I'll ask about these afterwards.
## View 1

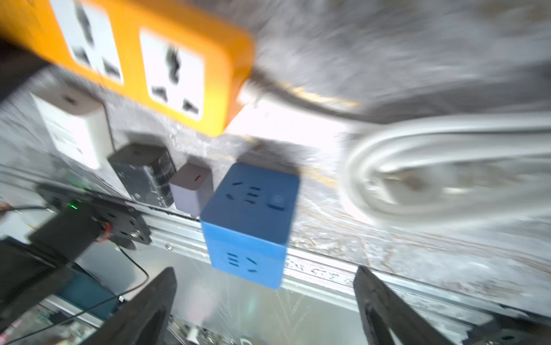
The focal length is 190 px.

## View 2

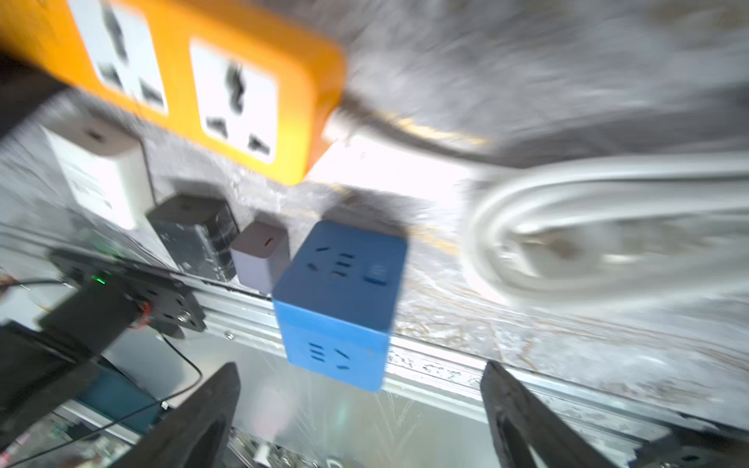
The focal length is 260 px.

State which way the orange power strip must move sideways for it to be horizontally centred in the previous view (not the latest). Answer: right
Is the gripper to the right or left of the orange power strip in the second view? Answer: right
